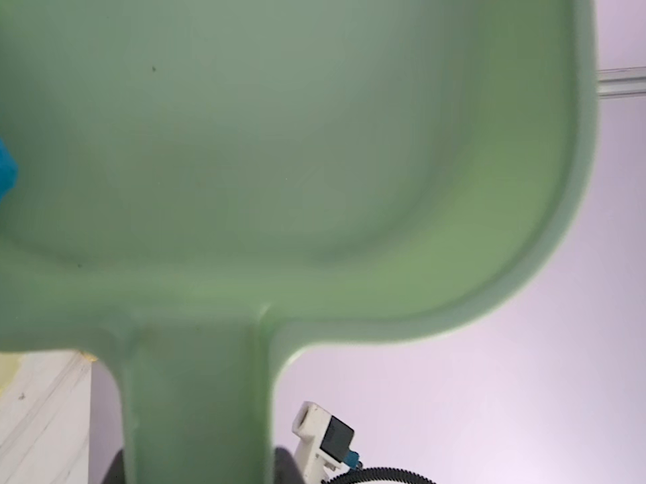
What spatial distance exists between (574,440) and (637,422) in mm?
85

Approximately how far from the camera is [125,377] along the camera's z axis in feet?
0.227

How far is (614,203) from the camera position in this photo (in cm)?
82.3

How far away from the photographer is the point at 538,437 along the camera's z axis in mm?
789

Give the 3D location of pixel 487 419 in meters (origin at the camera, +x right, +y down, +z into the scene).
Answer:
(0.233, 0.249, 0.789)

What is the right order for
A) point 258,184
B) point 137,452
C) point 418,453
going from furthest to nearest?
point 418,453
point 258,184
point 137,452

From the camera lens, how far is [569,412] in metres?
0.794

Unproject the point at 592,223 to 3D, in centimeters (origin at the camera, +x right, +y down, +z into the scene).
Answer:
(39.0, -2.9, 81.9)

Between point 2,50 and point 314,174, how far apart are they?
74mm

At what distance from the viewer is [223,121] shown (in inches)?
3.78

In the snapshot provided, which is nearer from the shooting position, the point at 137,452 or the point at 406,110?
the point at 137,452

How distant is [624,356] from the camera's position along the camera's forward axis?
80.5 centimetres

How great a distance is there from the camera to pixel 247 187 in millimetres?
99

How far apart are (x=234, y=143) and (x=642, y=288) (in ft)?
2.817

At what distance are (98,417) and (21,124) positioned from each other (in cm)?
76.2

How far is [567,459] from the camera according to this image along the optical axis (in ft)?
2.588

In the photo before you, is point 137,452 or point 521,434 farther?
point 521,434
